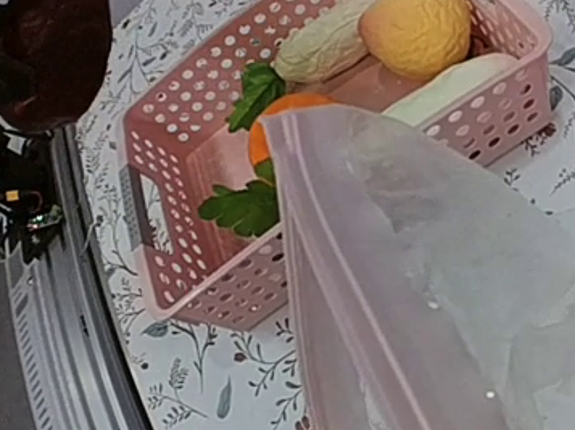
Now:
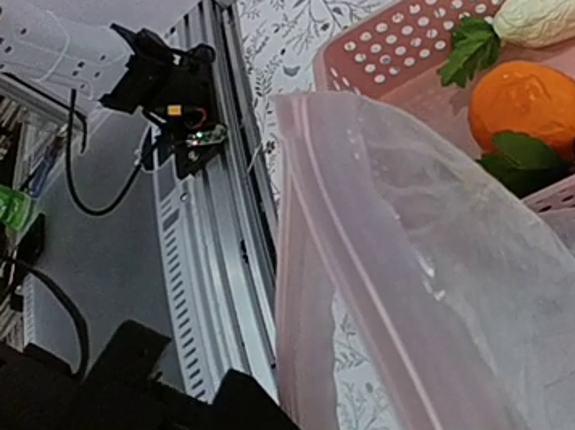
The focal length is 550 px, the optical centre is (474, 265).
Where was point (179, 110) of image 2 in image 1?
[16, 195]
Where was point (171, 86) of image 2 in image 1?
[11, 173]
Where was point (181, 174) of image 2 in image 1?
[27, 259]
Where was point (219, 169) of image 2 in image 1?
[59, 250]
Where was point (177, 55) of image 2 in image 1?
[16, 139]
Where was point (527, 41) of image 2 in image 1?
[307, 76]
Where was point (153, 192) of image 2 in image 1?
[6, 280]
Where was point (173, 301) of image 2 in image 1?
[29, 384]
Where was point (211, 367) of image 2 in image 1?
out of view
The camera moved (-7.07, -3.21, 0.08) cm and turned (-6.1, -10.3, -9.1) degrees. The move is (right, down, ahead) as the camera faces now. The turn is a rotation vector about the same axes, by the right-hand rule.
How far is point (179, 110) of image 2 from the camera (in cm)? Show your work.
Match in image 1: (16, 195)
Lens distortion: too large to triangulate
Depth ≈ 50.2 cm
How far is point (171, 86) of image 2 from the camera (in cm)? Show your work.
Match in image 1: (11, 173)
Lens distortion: too large to triangulate
Depth ≈ 51.8 cm
